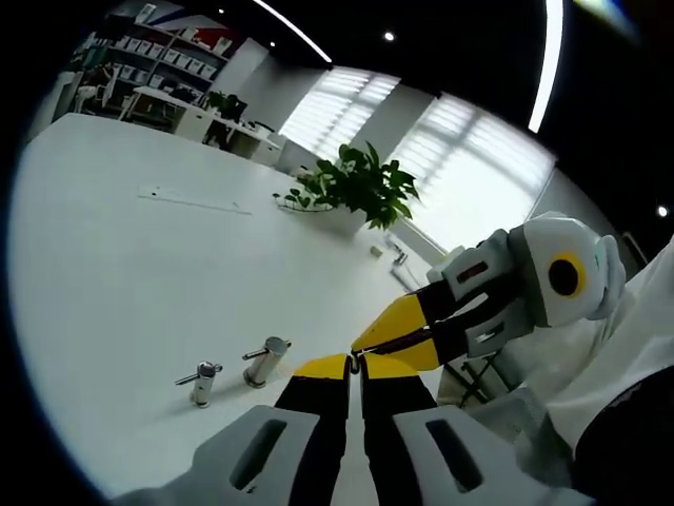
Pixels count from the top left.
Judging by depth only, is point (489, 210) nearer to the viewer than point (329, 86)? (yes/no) yes
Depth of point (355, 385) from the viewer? roughly 0.27 metres
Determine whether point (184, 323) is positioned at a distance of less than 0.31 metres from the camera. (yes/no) yes
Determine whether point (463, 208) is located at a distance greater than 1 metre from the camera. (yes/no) yes
